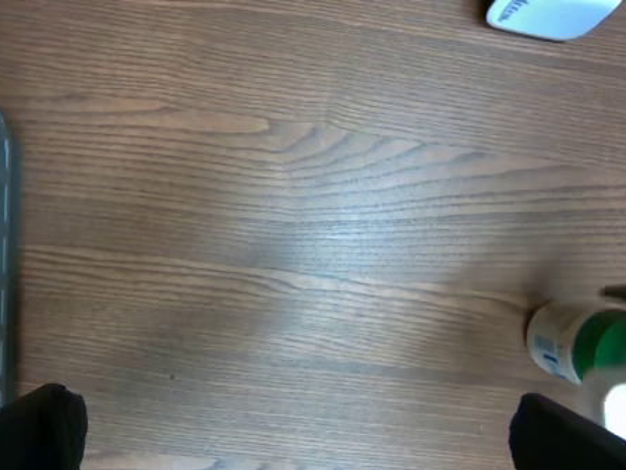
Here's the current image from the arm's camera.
I need to move sideways to line up with the bottle seen at 601,346, and the move is 207 mm to the right.
